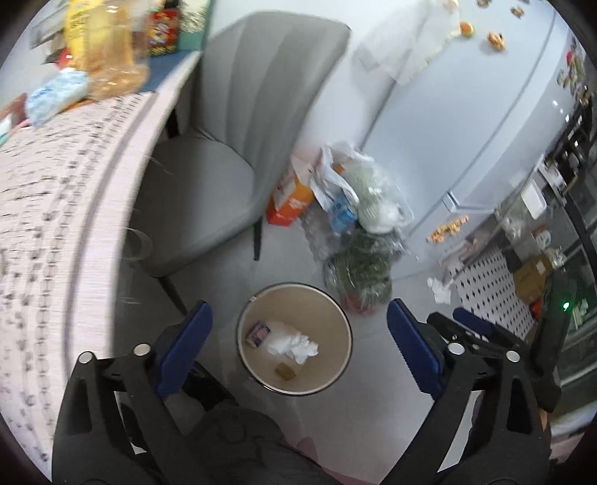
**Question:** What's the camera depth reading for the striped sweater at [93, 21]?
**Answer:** Not in frame.

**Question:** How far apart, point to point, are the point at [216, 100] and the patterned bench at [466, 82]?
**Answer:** No patterned bench visible.

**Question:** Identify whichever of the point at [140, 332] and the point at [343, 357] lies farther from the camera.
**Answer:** The point at [140, 332].

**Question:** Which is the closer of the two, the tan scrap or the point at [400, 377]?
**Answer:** The tan scrap.

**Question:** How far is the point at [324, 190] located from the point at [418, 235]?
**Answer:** 406 millimeters.

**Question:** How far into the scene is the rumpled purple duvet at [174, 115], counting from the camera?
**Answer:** Not in the image.

